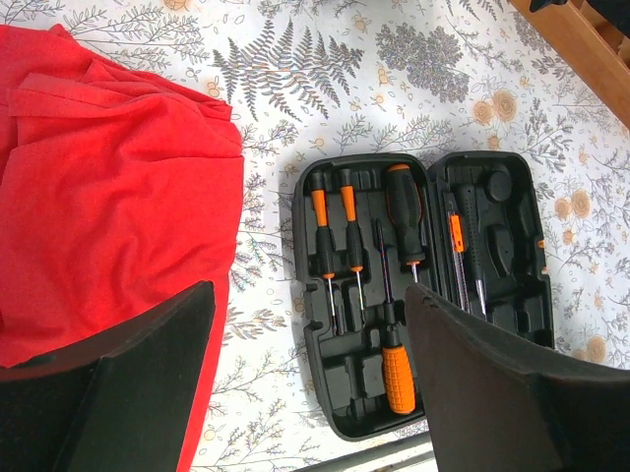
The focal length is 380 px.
Measured from the fingertips, the red cloth near (108, 197) is 18.6 centimeters away.
